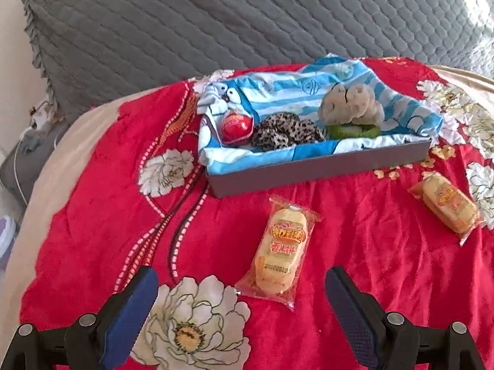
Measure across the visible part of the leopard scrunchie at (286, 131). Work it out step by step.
Actual size ≈ 8.9 cm
Opposite edges: (250, 136), (314, 124)
Apparent size = √((314 − 250)² + (136 − 124)²) = 65 px
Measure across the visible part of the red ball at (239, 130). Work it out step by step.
Actual size ≈ 4.6 cm
Opposite edges: (219, 125), (251, 134)
Apparent size = √((251 − 219)² + (134 − 125)²) = 33 px
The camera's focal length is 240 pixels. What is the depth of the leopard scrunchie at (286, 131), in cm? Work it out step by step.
Distance from the camera = focal length × actual size / apparent size = 240 × 8.9 / 65 = 32.9 cm
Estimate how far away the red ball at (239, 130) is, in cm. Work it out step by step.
Distance from the camera = focal length × actual size / apparent size = 240 × 4.6 / 33 = 33.5 cm
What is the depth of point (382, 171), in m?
0.27
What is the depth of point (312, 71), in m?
0.40
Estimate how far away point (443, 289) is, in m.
0.16
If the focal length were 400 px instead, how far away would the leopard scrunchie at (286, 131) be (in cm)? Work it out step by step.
Distance from the camera = focal length × actual size / apparent size = 400 × 8.9 / 65 = 54.8 cm
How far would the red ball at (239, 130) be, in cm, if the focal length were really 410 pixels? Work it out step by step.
Distance from the camera = focal length × actual size / apparent size = 410 × 4.6 / 33 = 57.2 cm
